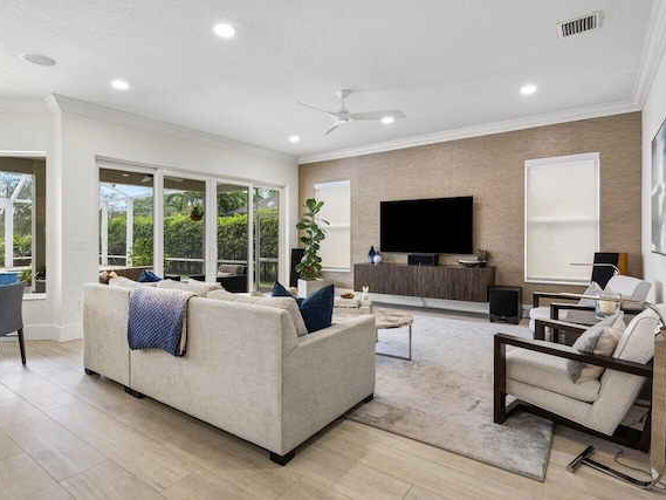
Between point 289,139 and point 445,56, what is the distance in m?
3.46

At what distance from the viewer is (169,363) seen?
2.55 m

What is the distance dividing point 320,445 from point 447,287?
403 cm

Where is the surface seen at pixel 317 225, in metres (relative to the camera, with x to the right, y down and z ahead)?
(-0.30, -0.49, 7.53)

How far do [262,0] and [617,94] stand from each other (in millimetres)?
4270

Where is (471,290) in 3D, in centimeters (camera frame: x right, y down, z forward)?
(202, 60, 558)

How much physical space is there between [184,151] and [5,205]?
92.8 inches

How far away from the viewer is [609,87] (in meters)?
4.32

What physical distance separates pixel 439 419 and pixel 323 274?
5244 mm

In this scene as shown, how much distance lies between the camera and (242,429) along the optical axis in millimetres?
2150

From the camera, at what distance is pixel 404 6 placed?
2.80 m

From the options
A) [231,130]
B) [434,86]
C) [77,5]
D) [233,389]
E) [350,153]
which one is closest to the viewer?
[233,389]

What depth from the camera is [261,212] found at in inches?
292

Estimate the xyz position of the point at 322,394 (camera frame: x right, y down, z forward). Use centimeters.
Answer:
(-6, 86, 227)

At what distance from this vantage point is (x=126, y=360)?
2.92 metres

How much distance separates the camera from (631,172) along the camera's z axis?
15.6 ft

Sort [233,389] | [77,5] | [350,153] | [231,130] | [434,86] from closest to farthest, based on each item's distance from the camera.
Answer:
[233,389] → [77,5] → [434,86] → [231,130] → [350,153]

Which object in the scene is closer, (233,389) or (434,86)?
(233,389)

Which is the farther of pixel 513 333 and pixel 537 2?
pixel 513 333

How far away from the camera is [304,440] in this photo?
2.18 m

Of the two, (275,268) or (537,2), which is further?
(275,268)

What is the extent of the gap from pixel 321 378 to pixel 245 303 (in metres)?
0.63

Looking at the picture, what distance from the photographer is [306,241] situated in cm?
725
